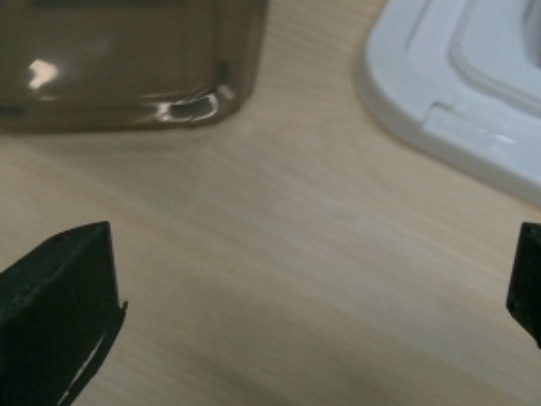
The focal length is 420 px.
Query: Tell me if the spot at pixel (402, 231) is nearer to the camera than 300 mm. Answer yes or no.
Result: Yes
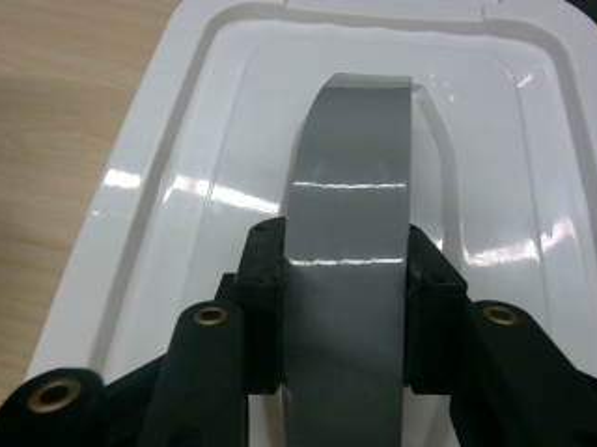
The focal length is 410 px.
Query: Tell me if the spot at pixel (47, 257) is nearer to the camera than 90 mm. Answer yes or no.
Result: No
